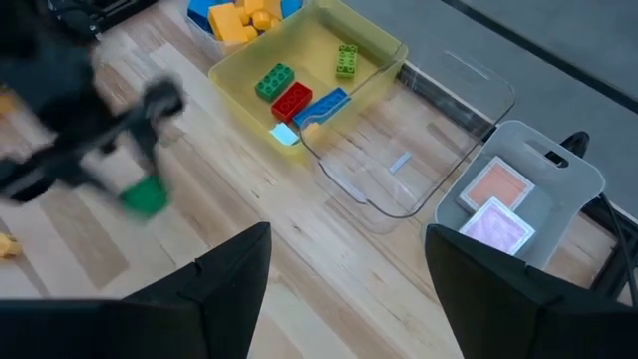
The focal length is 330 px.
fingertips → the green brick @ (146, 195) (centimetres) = 26.5
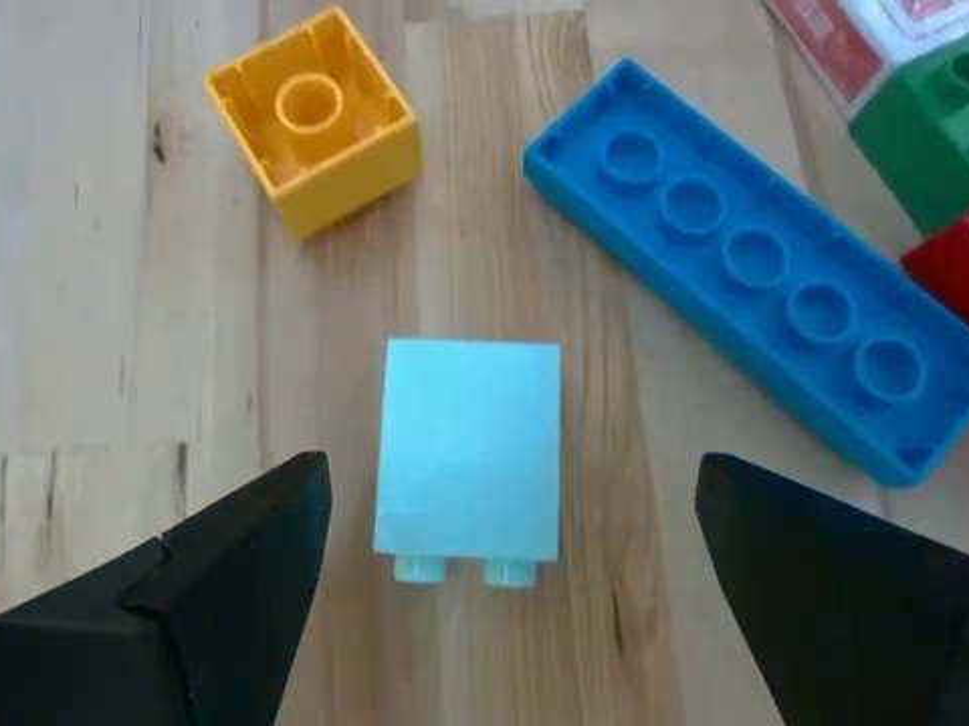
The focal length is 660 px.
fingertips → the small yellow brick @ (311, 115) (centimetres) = 8.5
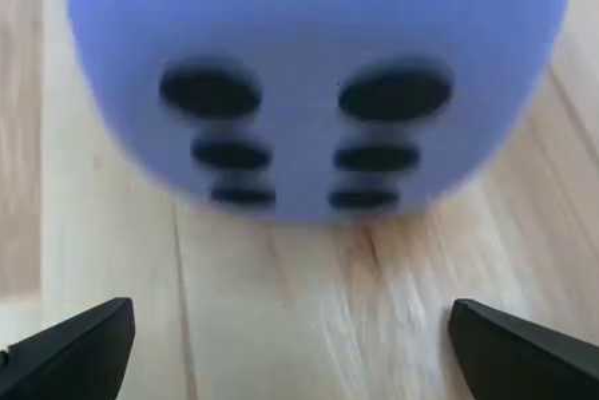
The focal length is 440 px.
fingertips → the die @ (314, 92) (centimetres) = 6.0
